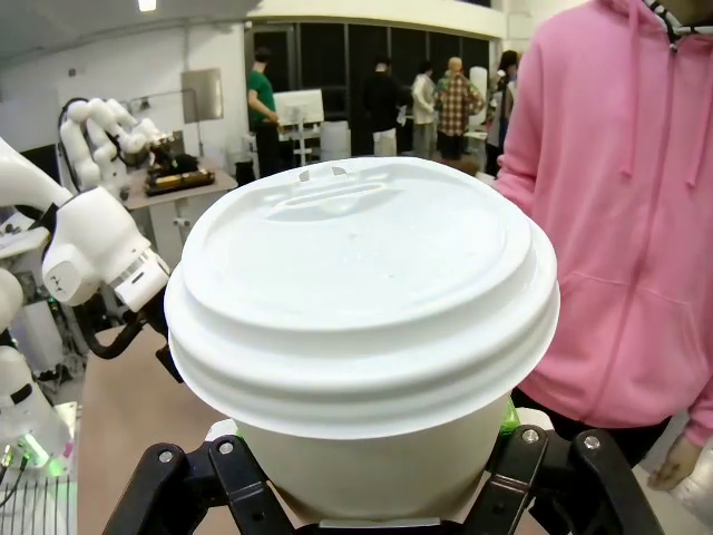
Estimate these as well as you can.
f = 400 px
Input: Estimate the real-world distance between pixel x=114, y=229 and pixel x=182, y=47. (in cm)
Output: approximately 609 centimeters
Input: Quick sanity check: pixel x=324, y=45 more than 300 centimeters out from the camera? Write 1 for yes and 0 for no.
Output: 1
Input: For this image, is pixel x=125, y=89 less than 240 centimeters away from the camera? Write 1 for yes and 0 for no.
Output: 0
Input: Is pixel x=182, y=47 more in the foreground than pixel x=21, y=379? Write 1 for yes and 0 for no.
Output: 0
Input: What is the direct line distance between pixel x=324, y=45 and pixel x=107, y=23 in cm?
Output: approximately 341 centimeters
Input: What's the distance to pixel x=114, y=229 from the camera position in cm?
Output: approximately 47 centimeters
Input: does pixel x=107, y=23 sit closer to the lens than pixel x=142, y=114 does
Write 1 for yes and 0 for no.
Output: 1
